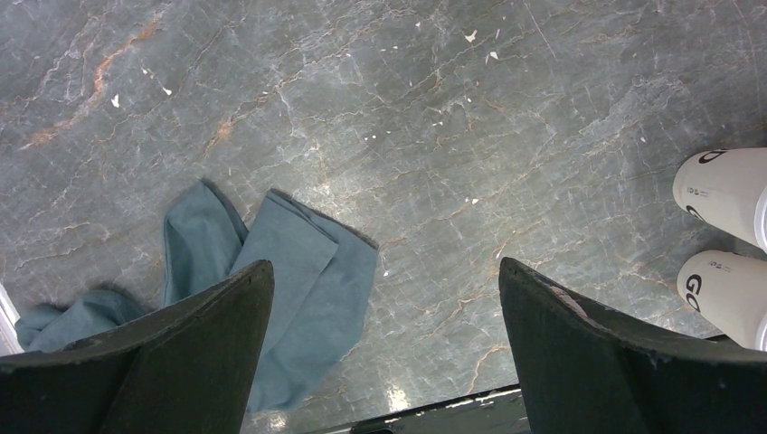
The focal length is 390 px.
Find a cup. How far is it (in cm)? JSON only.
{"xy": [723, 278], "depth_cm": 33.7}
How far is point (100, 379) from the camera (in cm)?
6.0
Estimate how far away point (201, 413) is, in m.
0.092
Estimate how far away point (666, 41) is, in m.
0.335
